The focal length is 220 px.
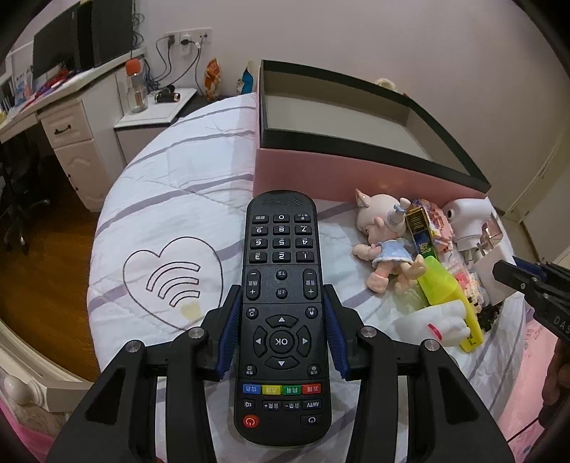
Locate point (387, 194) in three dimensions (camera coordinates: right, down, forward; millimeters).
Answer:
(95, -35, 175)

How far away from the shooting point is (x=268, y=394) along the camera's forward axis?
0.255ft

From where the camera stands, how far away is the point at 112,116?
25.17 inches

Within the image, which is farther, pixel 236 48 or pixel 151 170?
pixel 236 48

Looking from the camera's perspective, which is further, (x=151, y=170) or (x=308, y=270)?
(x=151, y=170)

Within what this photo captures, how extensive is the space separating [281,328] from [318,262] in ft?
0.138

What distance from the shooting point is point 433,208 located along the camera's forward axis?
175 millimetres

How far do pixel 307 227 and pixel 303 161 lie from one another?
0.047 metres

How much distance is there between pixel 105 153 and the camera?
2.205 feet

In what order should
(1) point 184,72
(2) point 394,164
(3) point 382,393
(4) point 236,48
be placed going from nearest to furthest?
(3) point 382,393, (2) point 394,164, (4) point 236,48, (1) point 184,72

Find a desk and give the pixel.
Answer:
(68,118)

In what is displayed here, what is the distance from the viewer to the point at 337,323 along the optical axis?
0.273 feet

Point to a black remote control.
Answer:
(281,285)

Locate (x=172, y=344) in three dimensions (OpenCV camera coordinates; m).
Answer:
(-0.040, 0.041, 0.067)

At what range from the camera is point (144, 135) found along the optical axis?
74.4 centimetres

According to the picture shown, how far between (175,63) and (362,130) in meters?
1.089

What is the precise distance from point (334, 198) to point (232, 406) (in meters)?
0.165

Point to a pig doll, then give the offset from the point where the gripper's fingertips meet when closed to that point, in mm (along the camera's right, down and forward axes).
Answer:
(385, 228), offset (75, -39, 13)

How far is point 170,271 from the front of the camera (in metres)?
0.122

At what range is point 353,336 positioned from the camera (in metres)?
0.074
